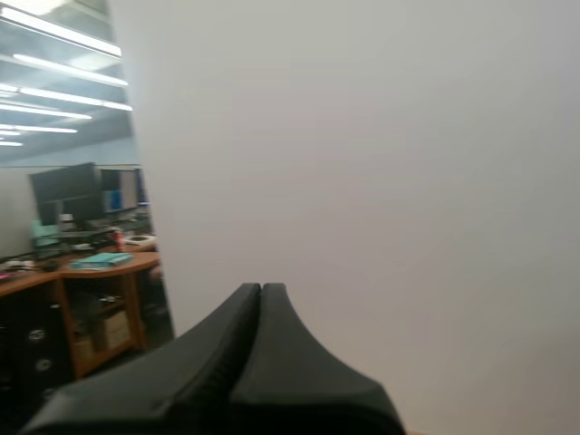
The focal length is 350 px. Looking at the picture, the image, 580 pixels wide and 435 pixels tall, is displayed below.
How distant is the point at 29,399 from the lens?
68.61 inches

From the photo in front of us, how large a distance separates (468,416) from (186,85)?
62.7 centimetres

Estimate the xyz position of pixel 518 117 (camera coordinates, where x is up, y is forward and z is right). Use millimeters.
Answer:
(109, 382, 244)

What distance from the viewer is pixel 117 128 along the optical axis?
161.30 inches

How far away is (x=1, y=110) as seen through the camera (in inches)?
152.93

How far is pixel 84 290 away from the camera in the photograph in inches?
86.02

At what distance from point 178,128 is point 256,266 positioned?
260 millimetres

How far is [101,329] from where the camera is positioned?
7.192 ft

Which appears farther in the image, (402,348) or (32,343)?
(32,343)

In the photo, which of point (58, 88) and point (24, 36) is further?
point (58, 88)

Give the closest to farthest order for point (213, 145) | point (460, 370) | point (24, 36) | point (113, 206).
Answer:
point (460, 370) → point (213, 145) → point (113, 206) → point (24, 36)

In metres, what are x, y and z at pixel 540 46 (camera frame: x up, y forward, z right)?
(0.177, 0.363, 0.254)

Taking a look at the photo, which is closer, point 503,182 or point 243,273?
point 503,182

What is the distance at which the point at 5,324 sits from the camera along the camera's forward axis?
169.8 cm

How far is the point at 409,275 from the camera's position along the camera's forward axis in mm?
464

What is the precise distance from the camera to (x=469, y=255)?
429mm

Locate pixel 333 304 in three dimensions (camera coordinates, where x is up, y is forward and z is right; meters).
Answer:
(-0.128, 0.516, 0.055)

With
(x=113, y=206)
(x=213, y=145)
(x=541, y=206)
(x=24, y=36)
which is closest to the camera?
(x=541, y=206)

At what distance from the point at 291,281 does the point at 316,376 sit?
482 millimetres

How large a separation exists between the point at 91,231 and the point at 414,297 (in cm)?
265.3

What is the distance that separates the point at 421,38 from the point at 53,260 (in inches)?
104.04

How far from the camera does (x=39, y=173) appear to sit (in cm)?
246.4

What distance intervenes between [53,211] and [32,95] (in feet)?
7.741
